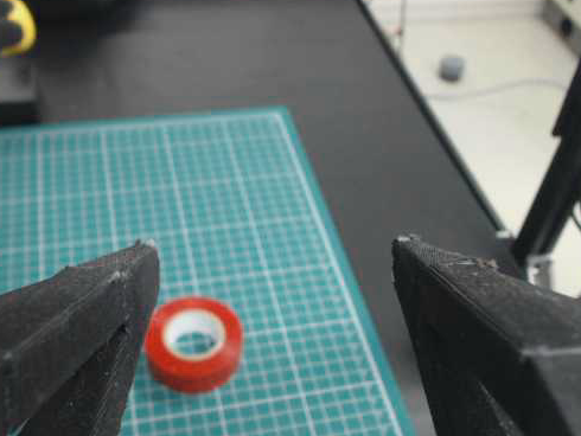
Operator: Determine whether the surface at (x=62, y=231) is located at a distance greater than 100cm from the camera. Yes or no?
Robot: No.
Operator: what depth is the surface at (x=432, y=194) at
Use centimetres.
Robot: The depth is 60.6cm.
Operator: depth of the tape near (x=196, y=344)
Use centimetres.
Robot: The tape near (x=196, y=344) sits about 47.7cm away.
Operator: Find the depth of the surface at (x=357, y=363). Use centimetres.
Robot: Looks like 47.8cm.
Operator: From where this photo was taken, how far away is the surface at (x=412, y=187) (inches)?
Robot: I'd say 24.0in.
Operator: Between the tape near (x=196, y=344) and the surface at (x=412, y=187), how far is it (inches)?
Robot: Looks like 9.1in.
